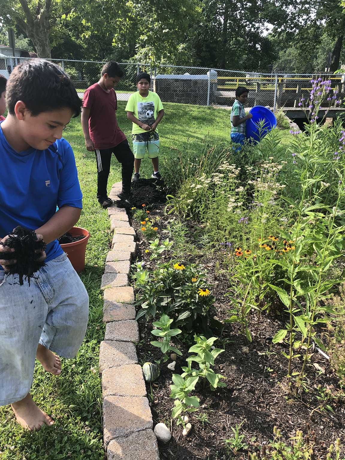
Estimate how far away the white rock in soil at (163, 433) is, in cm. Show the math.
Edges: (157, 423), (167, 442)
True span ≈ 10.5 cm
Apparent span = √((167 − 157)² + (442 − 423)²) = 21 px
Focal length ≈ 330 px
Distance = focal length × true span / apparent span = 330 × 10.5 / 21 = 165.0 cm
